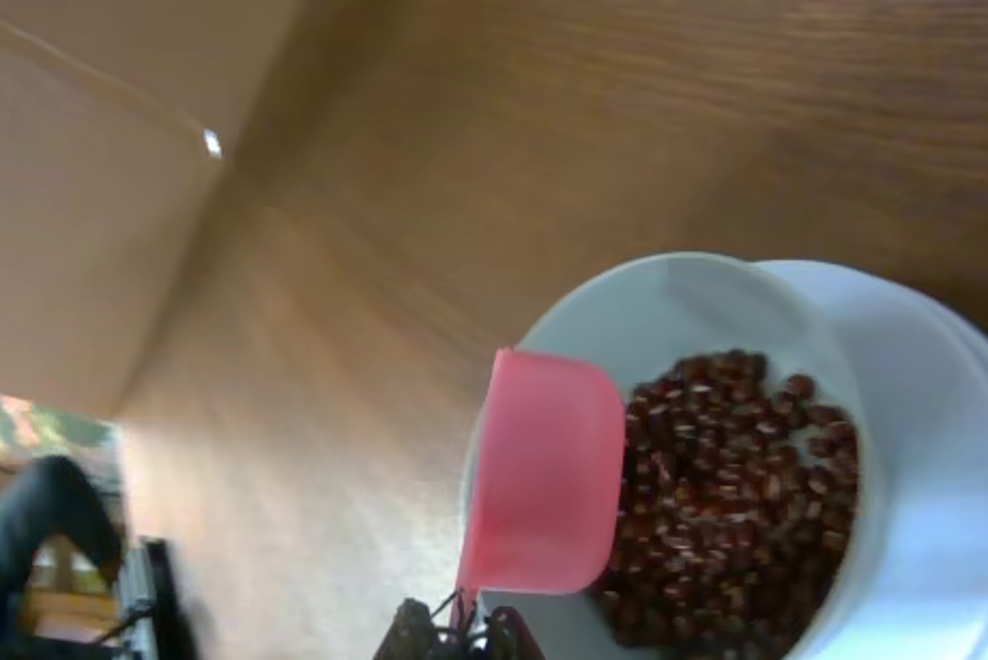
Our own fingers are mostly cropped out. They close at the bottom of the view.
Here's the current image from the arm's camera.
The pink scoop lies ahead of the gripper tips, along the gripper axis, by 19 millimetres.
Taken left-right from the claw, the bowl located at (681, 304) is located 60 millimetres to the right.
To line the gripper up with the pink scoop, it should move 11 millimetres to the right and 16 millimetres up.
In the gripper frame, the vertical correction needed to align with the bowl located at (681, 304) is 9 millimetres up.
